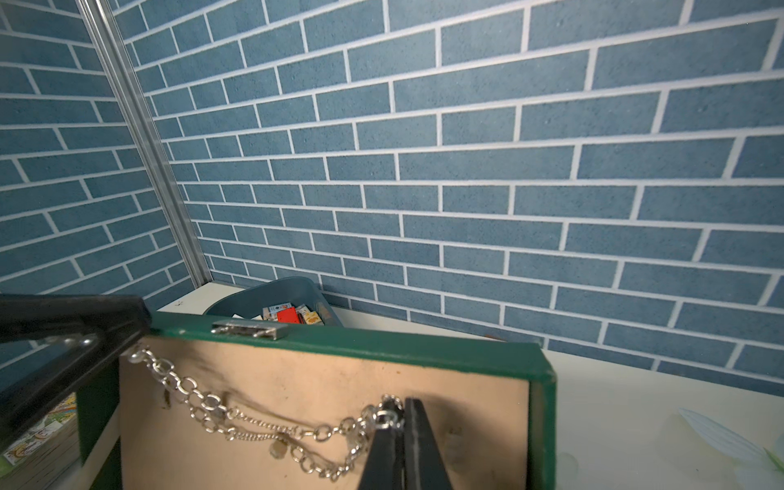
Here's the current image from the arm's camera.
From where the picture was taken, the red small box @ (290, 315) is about 0.45 m away.
